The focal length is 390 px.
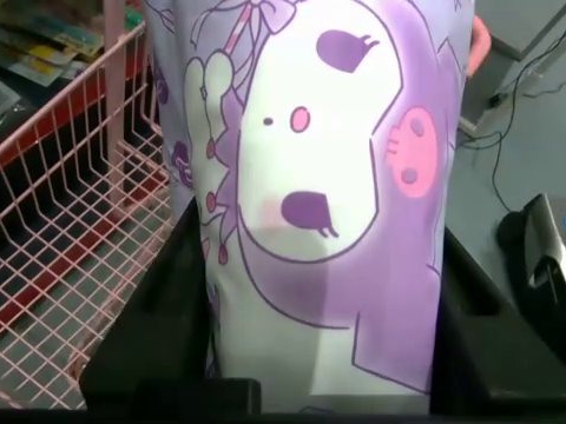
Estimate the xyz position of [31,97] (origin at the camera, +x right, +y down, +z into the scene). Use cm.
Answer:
(-47.3, -21.5, 71.7)

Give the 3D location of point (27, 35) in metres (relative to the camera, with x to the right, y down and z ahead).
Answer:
(-0.509, -0.350, 0.761)

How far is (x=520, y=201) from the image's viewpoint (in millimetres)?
1557

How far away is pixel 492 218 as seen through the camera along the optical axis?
1486 millimetres

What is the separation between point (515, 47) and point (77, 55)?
2.067m

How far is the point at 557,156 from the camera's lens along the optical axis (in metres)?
1.750

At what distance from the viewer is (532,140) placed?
175.8 cm

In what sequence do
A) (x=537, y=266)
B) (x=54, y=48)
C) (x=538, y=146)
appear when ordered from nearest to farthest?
1. (x=54, y=48)
2. (x=537, y=266)
3. (x=538, y=146)

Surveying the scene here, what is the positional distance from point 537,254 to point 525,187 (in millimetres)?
489

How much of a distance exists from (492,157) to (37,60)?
160.5 cm

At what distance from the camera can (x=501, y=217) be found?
1.498 m

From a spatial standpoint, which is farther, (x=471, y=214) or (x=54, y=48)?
(x=471, y=214)

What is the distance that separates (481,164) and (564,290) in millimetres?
635

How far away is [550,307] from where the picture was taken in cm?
116.5

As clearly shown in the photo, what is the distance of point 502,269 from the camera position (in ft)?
4.572

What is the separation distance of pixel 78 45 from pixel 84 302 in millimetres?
630

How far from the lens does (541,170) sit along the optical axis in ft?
5.511

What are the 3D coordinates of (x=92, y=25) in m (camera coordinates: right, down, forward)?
(-0.404, -0.393, 0.812)

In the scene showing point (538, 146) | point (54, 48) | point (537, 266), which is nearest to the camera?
point (54, 48)

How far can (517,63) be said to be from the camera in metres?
2.010

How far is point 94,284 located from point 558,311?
4.227 ft
